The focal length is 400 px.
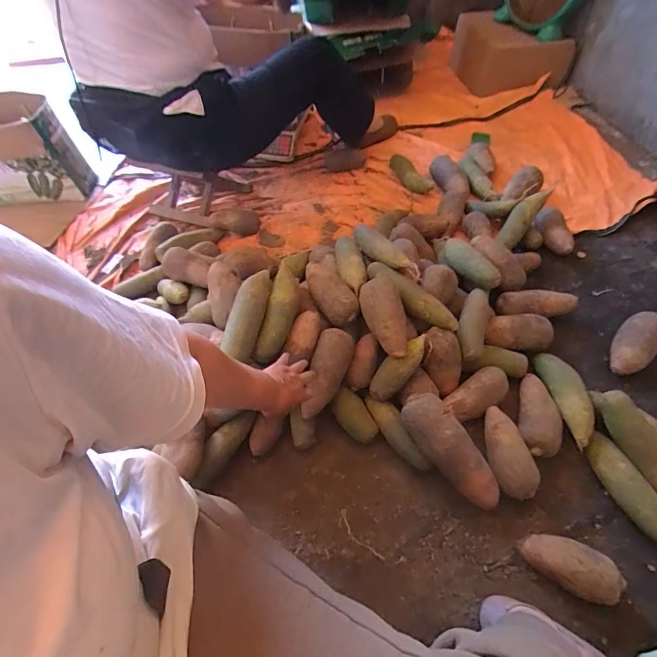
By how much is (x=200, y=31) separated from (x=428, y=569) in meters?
1.085

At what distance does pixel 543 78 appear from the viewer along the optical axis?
1.360 meters

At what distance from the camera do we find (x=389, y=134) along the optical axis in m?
1.368

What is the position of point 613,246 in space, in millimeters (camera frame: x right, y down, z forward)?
(721, -207, 1004)

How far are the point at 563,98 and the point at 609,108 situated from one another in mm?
151

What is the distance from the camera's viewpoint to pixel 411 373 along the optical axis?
0.742 meters

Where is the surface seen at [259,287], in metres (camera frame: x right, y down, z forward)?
(-0.123, -0.074, 0.712)

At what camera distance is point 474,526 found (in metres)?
0.673

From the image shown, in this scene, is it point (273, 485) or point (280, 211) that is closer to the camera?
point (273, 485)

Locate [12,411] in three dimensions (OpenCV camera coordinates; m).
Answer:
(-0.125, 0.033, 0.157)

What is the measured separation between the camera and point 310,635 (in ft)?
0.919

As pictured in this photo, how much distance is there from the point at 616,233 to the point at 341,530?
3.260 ft

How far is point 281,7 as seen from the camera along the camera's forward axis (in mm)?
1100

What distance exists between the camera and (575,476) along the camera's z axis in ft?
2.331

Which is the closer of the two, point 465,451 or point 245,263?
point 465,451

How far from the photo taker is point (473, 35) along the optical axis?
53.85 inches

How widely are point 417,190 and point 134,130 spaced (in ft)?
2.491

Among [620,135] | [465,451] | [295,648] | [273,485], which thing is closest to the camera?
[295,648]

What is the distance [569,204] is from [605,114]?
46.9cm

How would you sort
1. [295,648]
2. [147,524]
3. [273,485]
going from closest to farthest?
[295,648] < [147,524] < [273,485]

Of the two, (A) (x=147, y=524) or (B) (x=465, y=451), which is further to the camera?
(B) (x=465, y=451)

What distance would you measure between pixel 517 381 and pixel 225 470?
605 mm

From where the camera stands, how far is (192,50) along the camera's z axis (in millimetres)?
780
